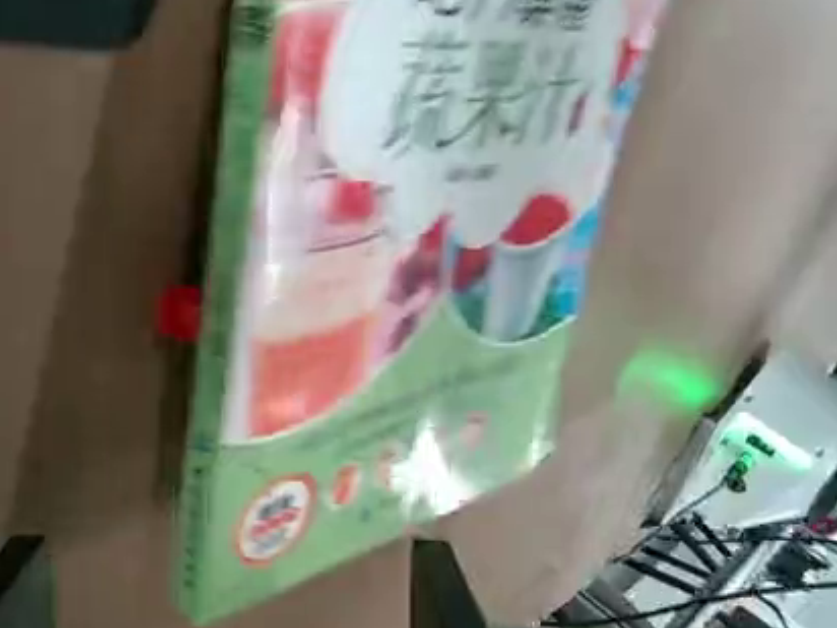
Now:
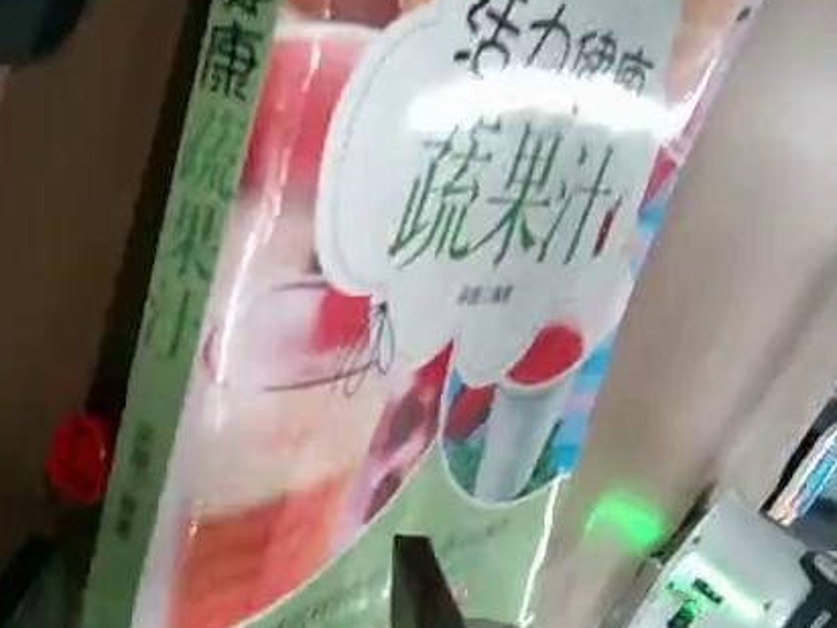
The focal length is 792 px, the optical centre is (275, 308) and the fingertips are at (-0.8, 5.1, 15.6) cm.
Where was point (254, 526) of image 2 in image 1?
[305, 352]
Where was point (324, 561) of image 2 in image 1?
[361, 382]
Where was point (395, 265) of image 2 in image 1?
[388, 157]
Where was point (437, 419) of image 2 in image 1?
[442, 274]
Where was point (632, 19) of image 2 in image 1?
out of view
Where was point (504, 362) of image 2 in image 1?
[497, 227]
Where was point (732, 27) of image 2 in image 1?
out of view
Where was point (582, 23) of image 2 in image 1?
out of view
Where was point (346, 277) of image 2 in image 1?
[350, 168]
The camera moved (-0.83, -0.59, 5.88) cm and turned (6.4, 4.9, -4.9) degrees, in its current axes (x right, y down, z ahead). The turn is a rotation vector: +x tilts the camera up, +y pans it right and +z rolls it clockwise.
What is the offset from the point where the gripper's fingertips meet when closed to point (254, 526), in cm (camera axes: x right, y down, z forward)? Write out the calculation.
Same point in image 1: (305, 352)
Lens distortion: small
Corrected for the turn = (305, 352) rotated by (-6.4, -4.9, 4.9) degrees = (229, 441)
Disparity in y = 441 − 526 = -85 px
Pixels from centre = 441 − 308 = 133 px
Depth = (focal length × move down − pixels from centre × move ahead) ÷ disparity = (792 × (-0.59) − 133 × 5.88) ÷ (-85) = (-467.28 − 782.04) ÷ (-85) = -1249.32 ÷ (-85) = 14.7 cm
Right of the camera = (x − centre x) × depth ÷ focal length = (254 − 275) × 14.7 ÷ 792 = -0.4 cm
Down from the camera = (y − centre y) × depth ÷ focal length = (526 − 308) × 14.7 ÷ 792 = 4.0 cm
Offset = (right, down, depth) − fingertips = (-0.4, 4.0, 14.7) − (-0.8, 5.1, 15.6) = (0.4, -1.1, -0.9) cm
Would the fingertips close on that exact spot? maybe
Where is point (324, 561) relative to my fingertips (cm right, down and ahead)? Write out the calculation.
Same point in image 1: (361, 382)
Lens distortion: small
Corrected for the turn = (361, 382) rotated by (-6.4, -4.9, 4.9) degrees = (283, 476)
Disparity in y = 476 − 561 = -85 px
Pixels from centre = 476 − 308 = 168 px
Depth = (focal length × move down − pixels from centre × move ahead) ÷ disparity = (792 × (-0.59) − 168 × 5.88) ÷ (-85) = (-467.28 − 987.84) ÷ (-85) = -1455.12 ÷ (-85) = 17.1 cm
Right of the camera = (x − centre x) × depth ÷ focal length = (324 − 275) × 17.1 ÷ 792 = 1.1 cm
Down from the camera = (y − centre y) × depth ÷ focal length = (561 − 308) × 17.1 ÷ 792 = 5.5 cm
Offset = (right, down, depth) − fingertips = (1.1, 5.5, 17.1) − (-0.8, 5.1, 15.6) = (1.9, 0.4, 1.5) cm
Would the fingertips close on that exact spot? no
